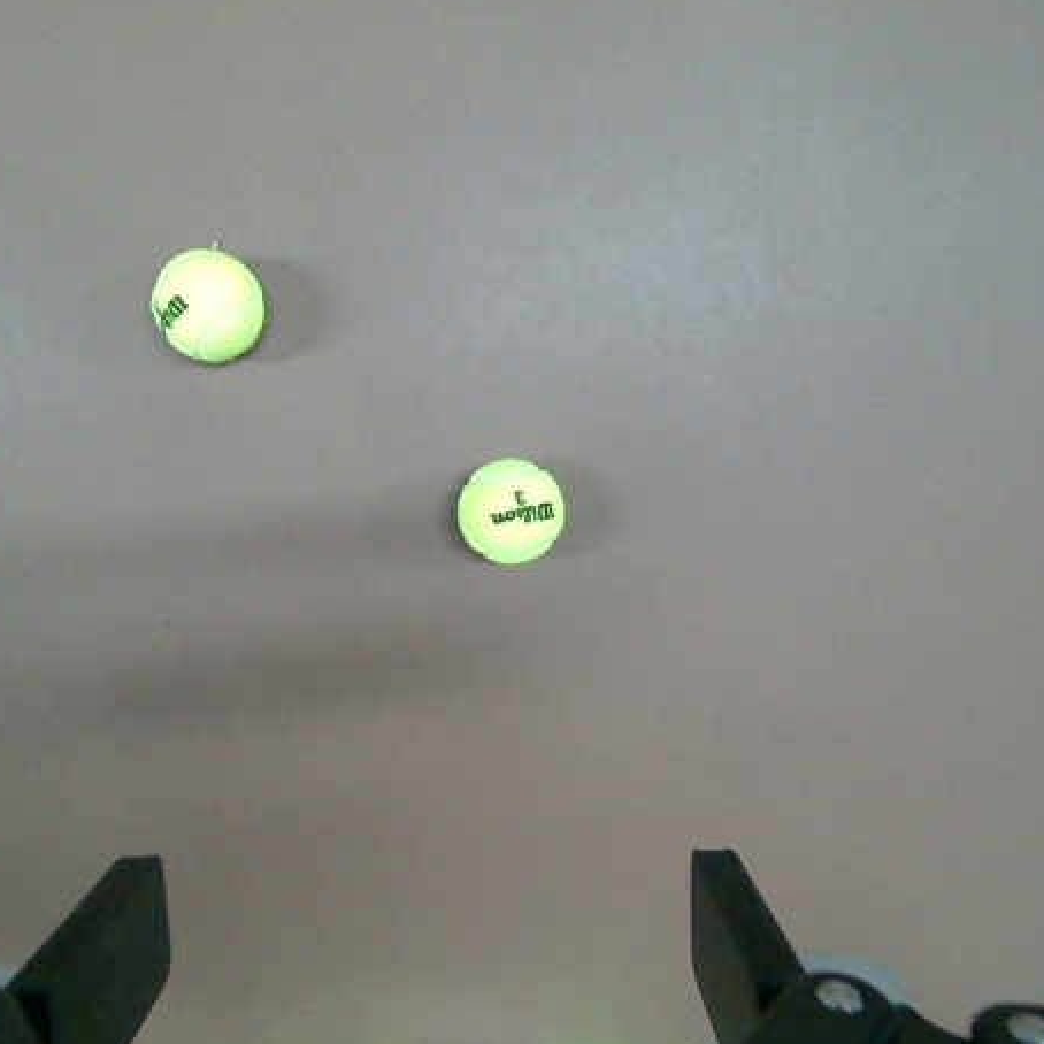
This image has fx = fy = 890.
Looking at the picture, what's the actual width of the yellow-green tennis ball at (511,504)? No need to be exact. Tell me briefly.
About 3 inches across.
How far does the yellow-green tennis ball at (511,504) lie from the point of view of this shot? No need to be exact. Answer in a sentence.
The depth is 22 inches.
